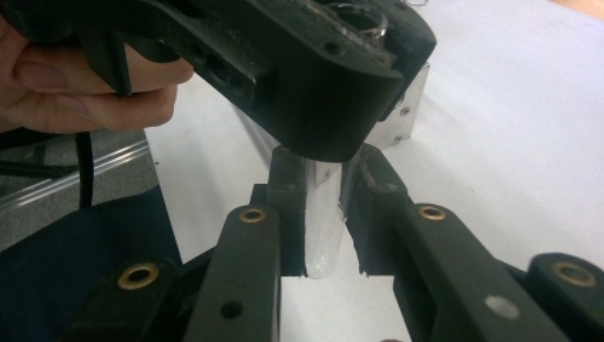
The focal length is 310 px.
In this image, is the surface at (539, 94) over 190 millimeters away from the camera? yes
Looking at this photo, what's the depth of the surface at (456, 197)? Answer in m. Around 0.229 meters.
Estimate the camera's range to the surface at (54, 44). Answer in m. I'd estimate 0.108 meters.
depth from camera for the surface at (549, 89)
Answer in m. I'd say 0.287 meters.
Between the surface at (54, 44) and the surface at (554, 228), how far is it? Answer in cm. About 28.8 centimeters.
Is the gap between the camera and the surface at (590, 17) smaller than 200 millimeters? no
